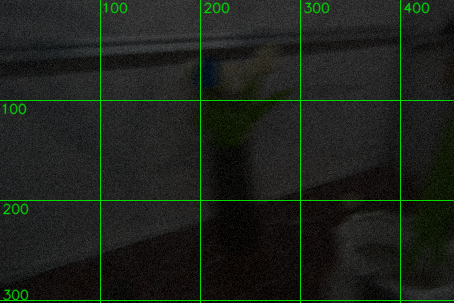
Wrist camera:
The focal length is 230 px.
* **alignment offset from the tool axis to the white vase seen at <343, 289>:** 6.7 cm right and 5.7 cm down
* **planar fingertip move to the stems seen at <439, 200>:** 9.6 cm right and 2.0 cm up
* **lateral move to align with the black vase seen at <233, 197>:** 1.8 cm left
